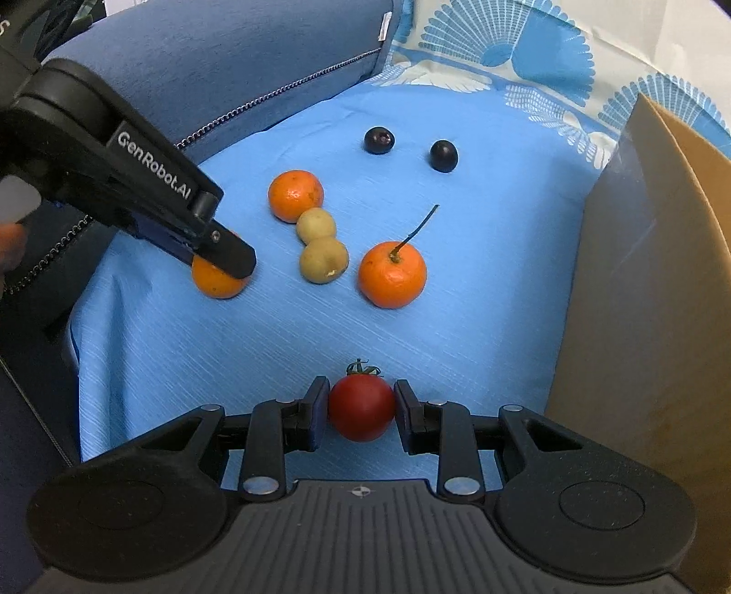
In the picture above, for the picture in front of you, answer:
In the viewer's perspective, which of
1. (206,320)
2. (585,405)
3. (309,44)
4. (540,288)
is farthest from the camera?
(309,44)

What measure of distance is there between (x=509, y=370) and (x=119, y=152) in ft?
0.678

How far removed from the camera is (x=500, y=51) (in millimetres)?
376

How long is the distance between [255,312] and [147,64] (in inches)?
8.17

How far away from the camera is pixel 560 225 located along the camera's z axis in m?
0.257

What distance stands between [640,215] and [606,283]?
0.152 feet

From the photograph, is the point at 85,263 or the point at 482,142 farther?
the point at 482,142

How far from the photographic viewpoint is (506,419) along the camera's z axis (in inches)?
3.32

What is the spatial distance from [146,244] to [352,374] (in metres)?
0.163

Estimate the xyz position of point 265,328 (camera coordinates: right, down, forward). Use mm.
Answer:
(-54, 13, 187)

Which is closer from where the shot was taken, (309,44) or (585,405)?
(585,405)

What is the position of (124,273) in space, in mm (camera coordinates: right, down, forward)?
(-150, -21, 178)

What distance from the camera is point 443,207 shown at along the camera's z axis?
0.835ft

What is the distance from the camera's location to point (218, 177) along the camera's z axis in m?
0.245

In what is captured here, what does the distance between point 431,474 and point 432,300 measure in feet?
0.338

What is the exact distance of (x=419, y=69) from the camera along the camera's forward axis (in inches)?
17.47

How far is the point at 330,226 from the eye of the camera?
21.1cm

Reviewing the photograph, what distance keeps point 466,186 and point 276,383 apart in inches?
8.70

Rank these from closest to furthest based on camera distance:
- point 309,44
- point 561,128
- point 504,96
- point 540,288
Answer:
1. point 540,288
2. point 309,44
3. point 561,128
4. point 504,96

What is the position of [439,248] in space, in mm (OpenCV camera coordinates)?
(54, -40, 230)

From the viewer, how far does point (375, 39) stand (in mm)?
392

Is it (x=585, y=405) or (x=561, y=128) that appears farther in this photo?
(x=561, y=128)

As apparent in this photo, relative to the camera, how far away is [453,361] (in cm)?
18.4
